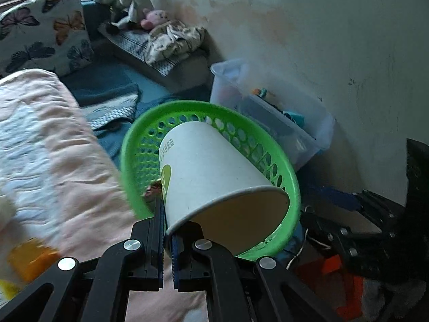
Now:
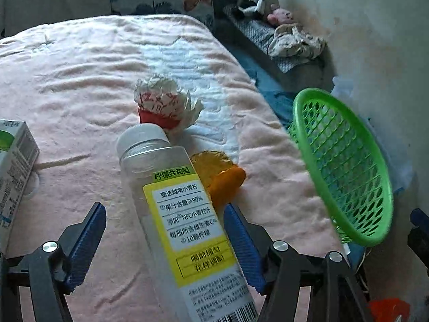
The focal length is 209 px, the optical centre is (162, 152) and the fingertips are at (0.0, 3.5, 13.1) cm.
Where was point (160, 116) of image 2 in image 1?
out of view
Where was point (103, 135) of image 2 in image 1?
out of view
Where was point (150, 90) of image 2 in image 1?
out of view
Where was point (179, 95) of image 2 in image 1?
out of view
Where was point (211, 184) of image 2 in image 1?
[26, 274]
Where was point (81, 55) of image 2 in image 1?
out of view
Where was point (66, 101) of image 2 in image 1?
out of view
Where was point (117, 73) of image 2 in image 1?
out of view
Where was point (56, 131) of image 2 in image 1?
out of view
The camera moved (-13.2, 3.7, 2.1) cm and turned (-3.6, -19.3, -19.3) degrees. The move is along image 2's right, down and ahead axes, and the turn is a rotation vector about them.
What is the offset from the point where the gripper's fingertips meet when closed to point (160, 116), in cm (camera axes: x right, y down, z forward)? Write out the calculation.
Match in image 1: out of view, so can't triangulate
Depth ≈ 17.6 cm
Right of the camera = (x − centre x) × depth / focal length = (160 − 162) × 17.6 / 209 = -0.2 cm
Down from the camera = (y − centre y) × depth / focal length = (116 − 152) × 17.6 / 209 = -3.0 cm
Offset = (right, down, depth) − fingertips = (-0.2, -3.0, 17.6) − (0.0, 3.5, 13.1) = (-0.2, -6.5, 4.5) cm
Between the fingers? no
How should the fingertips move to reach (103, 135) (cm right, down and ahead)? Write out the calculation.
Match in image 1: out of view, so can't triangulate
Depth ≈ 19.5 cm
Right of the camera ≈ -5.7 cm
Down from the camera ≈ -1.6 cm
Offset = (right, down, depth) − fingertips = (-5.7, -1.6, 19.5) − (0.0, 3.5, 13.1) = (-5.7, -5.1, 6.4) cm
Between the fingers? no
